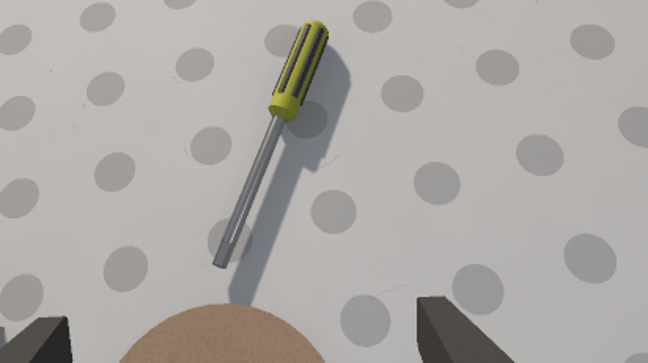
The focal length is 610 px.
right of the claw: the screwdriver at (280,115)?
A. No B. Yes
B.
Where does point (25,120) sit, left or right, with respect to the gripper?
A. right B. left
B.
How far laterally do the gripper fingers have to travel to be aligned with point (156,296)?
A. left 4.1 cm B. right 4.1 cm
A.
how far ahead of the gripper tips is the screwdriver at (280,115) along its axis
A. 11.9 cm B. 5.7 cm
A.
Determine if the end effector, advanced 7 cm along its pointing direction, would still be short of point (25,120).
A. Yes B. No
A.
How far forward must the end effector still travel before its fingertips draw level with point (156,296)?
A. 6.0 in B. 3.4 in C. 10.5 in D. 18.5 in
B.
